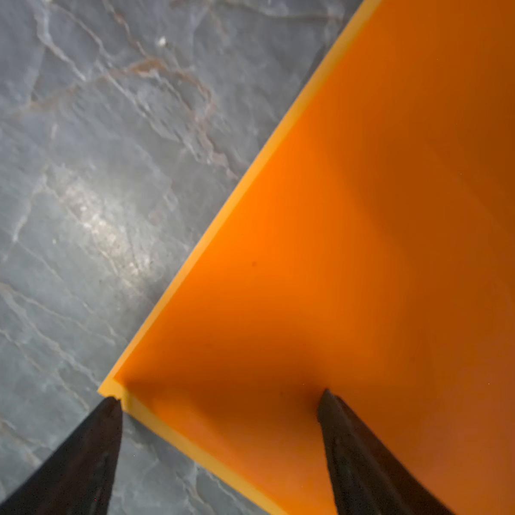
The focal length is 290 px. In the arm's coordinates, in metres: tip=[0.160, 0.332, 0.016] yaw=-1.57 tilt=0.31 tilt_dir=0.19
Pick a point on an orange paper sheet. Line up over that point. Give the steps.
Orange paper sheet: pixel (429, 223)
Spot straight below the gripper: (218, 402)
Error right in the picture ≈ 0.062 m
Error up in the picture ≈ 0.058 m
Picture right, in the arm's axes = (cos(yaw), sin(yaw)) = (cos(-1.57), sin(-1.57)) = (0.001, -1.000)
Picture up, in the arm's axes = (-sin(yaw), cos(yaw)) = (1.000, 0.001)
Move = error right × picture right + error up × picture up = 0.062 × (0.001, -1.000) + 0.058 × (1.000, 0.001) = (0.058, -0.062) m
New position = tip + move = (0.160, 0.332) + (0.058, -0.062) = (0.218, 0.270) m
Distance to move = √(0.058² + (-0.062)²) = 0.085 m
Already lined up (within 0.02 m)? 0.085 ≥ 0.02, so no
